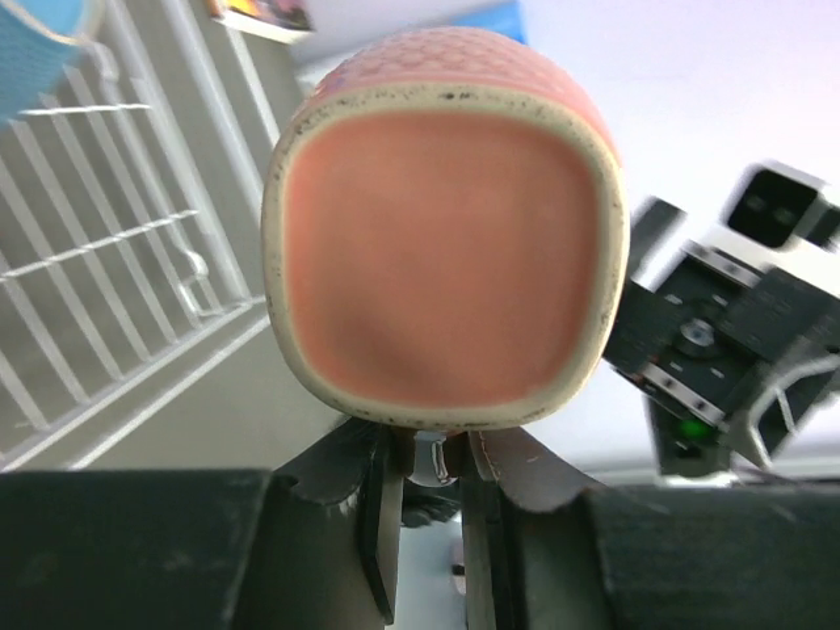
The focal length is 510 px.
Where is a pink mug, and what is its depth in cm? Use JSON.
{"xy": [448, 232], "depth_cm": 7.5}
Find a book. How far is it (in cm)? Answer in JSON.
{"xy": [281, 20], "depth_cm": 62.3}
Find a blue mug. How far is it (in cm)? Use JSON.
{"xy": [45, 33], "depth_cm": 21.9}
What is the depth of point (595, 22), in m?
0.620
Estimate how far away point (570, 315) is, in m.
0.076
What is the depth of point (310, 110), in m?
0.069
